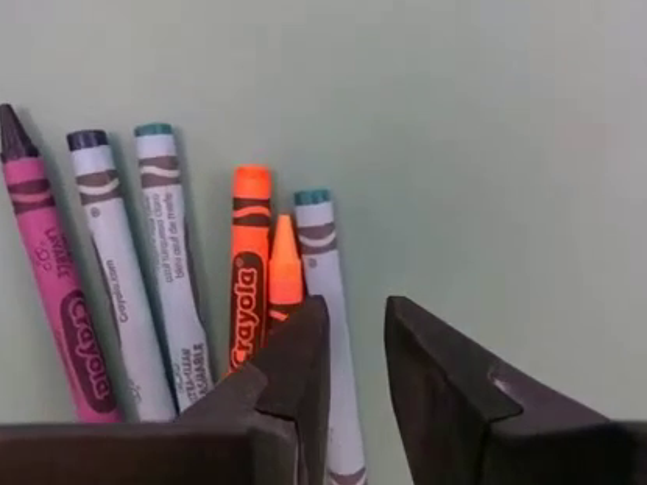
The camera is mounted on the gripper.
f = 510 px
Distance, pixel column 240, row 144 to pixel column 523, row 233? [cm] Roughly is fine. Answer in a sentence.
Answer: That's roughly 7 centimeters.
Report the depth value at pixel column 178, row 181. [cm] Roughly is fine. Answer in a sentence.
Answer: Pixel column 178, row 181 sits about 11 centimeters away.
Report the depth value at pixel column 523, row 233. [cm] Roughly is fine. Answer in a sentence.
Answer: It's roughly 13 centimeters from the lens.
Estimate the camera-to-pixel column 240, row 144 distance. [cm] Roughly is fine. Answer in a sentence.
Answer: Its depth is about 11 centimeters.
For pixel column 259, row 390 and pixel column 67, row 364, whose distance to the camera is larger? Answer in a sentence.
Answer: The more distant is pixel column 67, row 364.
